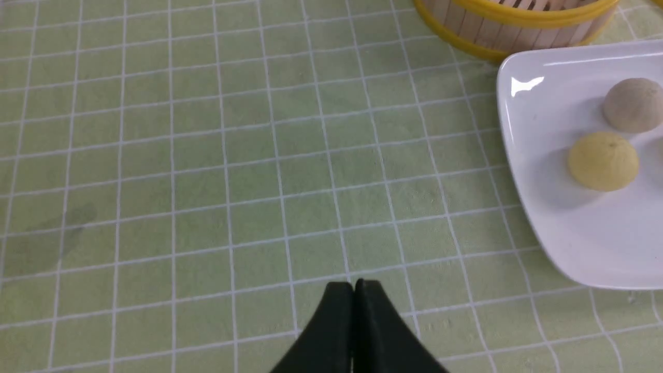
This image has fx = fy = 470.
> The yellow bun at <602, 160> — depth? Answer in a sentence.
The camera is separated from the yellow bun at <602, 160> by 399 mm.
> Guess how far the plate at <570, 227> is from the lens. Answer in a sentence.
Relative to the camera, the plate at <570, 227> sits at a depth of 408 mm.
> distance camera the point at <396, 33>
Answer in a sentence.
The point at <396, 33> lies at roughly 508 mm from the camera.
> Which is the closer of the two, the point at <512, 80> or the point at <591, 152>? Answer in a sentence.
Of the point at <591, 152> and the point at <512, 80>, the one nearer the lens is the point at <591, 152>.
> Quick one: depth of the point at <164, 335>? Answer in a sentence.
Relative to the camera, the point at <164, 335> sits at a depth of 382 mm.
